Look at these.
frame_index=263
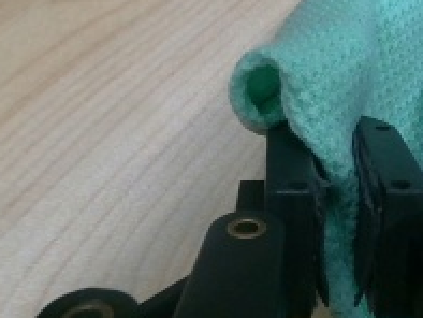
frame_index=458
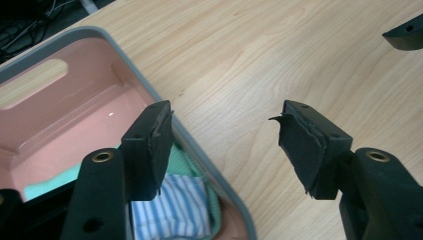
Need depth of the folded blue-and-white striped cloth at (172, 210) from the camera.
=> I'd say 17.5 cm.
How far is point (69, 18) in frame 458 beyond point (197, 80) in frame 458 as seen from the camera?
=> by 118.9 cm
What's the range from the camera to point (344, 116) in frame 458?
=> It's roughly 23.9 cm from the lens.
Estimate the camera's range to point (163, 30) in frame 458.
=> 33.4 cm from the camera.
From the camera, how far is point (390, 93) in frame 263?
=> Depth: 9.7 cm.
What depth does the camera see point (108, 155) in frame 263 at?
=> The depth is 13.7 cm.
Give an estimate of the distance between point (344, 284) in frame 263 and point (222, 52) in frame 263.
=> Best guess: 8.3 cm.
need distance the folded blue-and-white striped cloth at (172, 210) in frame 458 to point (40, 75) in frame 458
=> Roughly 30.1 cm in a straight line.
